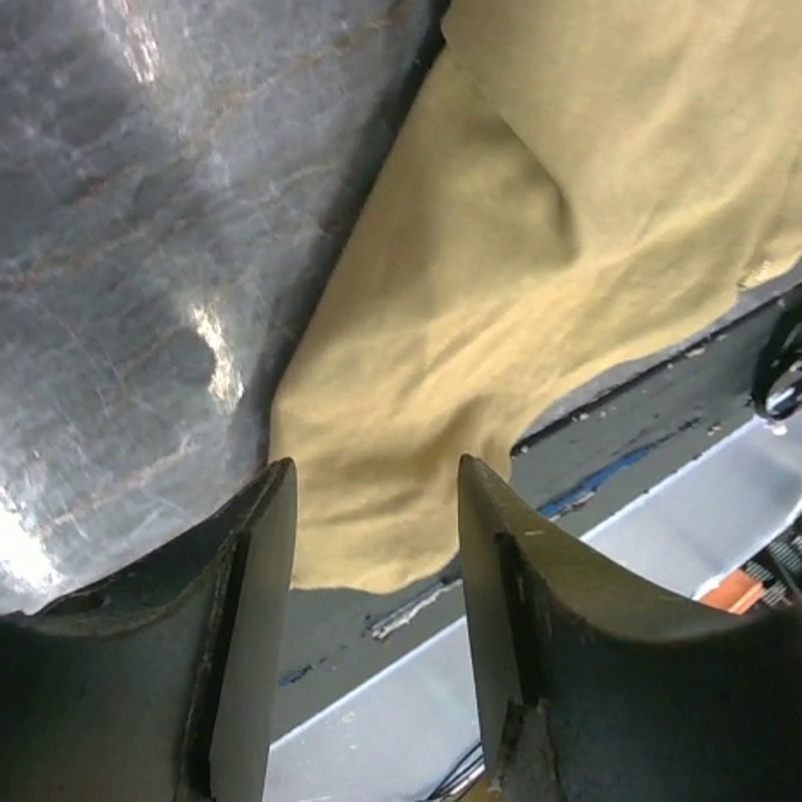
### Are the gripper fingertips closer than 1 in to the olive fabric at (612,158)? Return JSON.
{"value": false}

